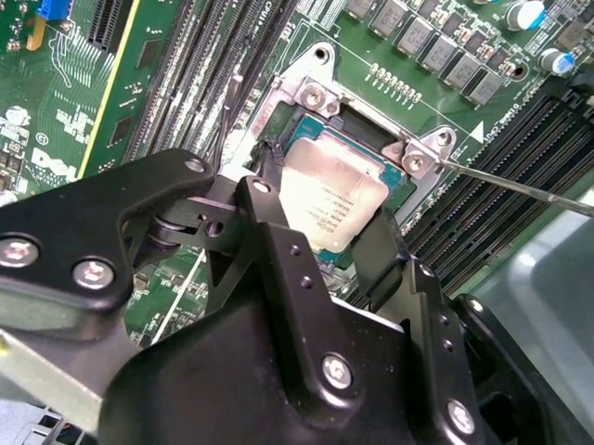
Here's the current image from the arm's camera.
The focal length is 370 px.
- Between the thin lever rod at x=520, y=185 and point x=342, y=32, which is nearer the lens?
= thin lever rod at x=520, y=185
